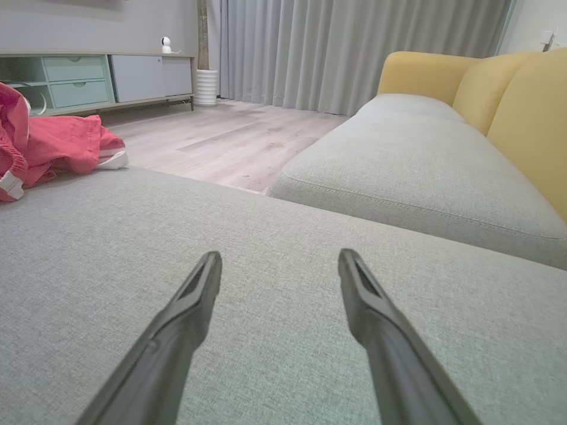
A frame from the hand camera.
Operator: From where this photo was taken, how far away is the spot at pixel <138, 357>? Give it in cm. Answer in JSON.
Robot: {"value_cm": 6}
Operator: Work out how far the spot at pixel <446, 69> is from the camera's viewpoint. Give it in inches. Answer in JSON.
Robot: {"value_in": 92}
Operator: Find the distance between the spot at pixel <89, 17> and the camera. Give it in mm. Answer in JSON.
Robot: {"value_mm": 2240}
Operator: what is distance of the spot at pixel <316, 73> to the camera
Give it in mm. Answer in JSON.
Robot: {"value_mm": 3566}
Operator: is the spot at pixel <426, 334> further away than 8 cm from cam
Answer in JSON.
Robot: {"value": true}
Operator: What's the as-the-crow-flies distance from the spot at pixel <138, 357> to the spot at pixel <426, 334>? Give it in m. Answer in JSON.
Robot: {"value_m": 0.18}
